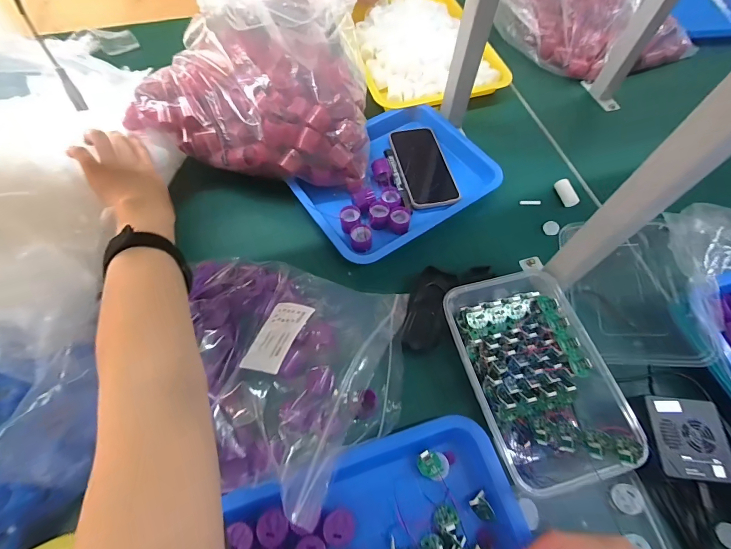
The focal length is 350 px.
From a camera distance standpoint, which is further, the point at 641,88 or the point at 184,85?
the point at 641,88

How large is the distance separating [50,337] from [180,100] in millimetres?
329

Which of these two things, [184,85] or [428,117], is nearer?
[184,85]

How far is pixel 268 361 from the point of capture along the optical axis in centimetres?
32.9

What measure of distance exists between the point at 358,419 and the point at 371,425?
0.015 metres

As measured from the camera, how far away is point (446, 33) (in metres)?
0.657

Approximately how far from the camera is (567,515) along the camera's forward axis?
1.176 feet

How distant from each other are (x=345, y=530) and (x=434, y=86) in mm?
660

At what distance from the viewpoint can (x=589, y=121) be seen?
0.682 m

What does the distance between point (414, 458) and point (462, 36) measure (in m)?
0.541

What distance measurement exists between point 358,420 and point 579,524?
0.243 metres

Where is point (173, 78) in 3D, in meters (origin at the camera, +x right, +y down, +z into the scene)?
(-0.256, -0.261, 0.470)

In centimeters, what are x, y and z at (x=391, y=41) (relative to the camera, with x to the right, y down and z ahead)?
(5.0, -44.7, 67.9)

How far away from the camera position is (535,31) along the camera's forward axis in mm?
666

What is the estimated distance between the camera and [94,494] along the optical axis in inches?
6.99

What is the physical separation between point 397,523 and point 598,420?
230mm

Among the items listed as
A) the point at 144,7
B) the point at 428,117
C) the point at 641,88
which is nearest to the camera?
the point at 428,117

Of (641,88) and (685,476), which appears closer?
(685,476)

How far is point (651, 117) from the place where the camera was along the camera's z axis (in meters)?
0.589

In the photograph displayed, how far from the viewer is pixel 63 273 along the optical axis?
12.98 inches

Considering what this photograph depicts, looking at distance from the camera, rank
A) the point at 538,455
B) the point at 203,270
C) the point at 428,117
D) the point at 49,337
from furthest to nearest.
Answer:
1. the point at 428,117
2. the point at 203,270
3. the point at 538,455
4. the point at 49,337

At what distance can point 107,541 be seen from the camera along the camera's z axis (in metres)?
0.160

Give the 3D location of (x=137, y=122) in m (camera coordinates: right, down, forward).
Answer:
(-0.296, -0.198, 0.459)
